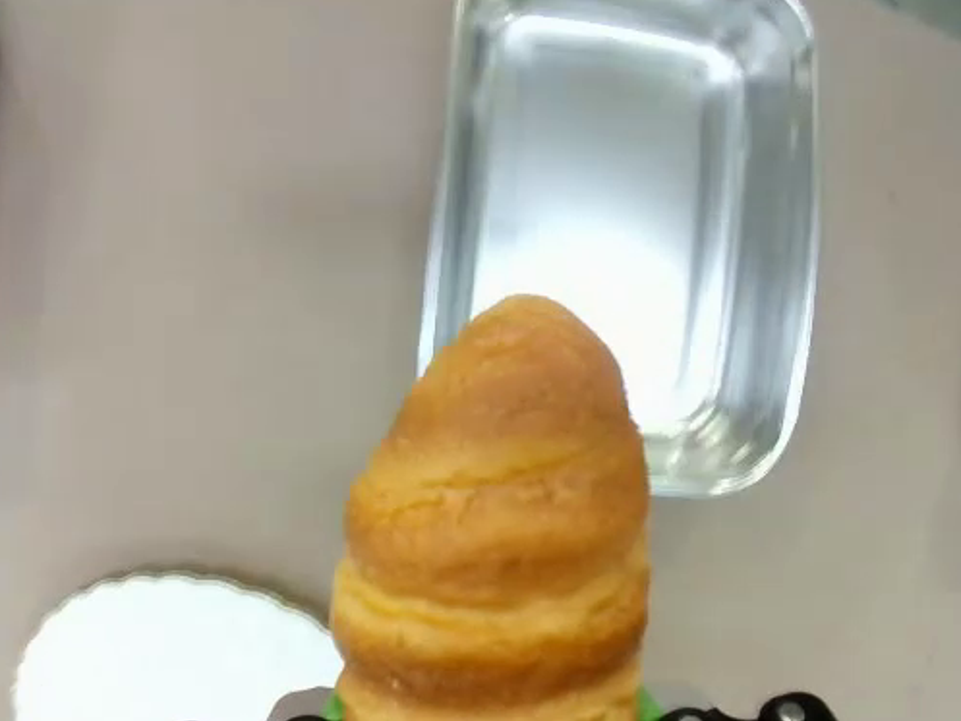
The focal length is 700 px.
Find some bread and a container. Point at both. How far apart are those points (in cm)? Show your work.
Bread: at (492, 598), depth ~ 9.2 cm
Container: at (629, 176), depth ~ 24.9 cm
Gap in the image plane ~ 14.2 cm
Depth gap = 24.9 - 9.2 = 15.7 cm
Total distance = sqrt(gap in the image plane**2 + depth gap**2) = sqrt(14.2**2 + 15.7**2) = 21.2 cm
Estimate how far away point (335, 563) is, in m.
0.28
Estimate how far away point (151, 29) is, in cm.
23.8
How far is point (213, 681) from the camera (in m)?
0.29
